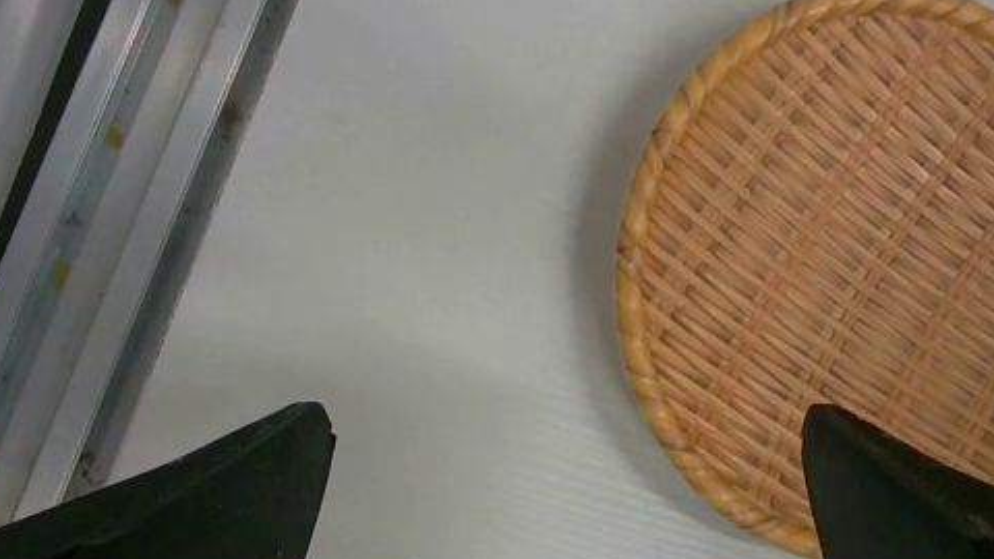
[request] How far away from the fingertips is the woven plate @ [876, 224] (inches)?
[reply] 5.7 in
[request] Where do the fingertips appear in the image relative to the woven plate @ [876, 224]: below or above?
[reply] below
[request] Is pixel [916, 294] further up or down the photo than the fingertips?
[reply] up
